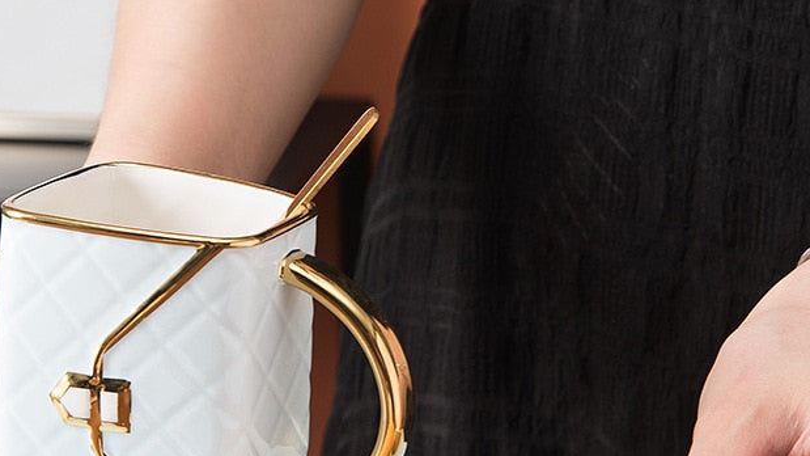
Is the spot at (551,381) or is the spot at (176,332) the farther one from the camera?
From the camera's viewpoint, the farther of the spot at (551,381) and the spot at (176,332) is the spot at (551,381).
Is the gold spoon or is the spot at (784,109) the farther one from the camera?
From the camera's viewpoint, the farther of the gold spoon and the spot at (784,109) is the spot at (784,109).
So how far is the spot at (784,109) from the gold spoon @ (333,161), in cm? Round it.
The distance of the spot at (784,109) from the gold spoon @ (333,161) is about 22 cm.
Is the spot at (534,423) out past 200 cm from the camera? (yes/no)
no
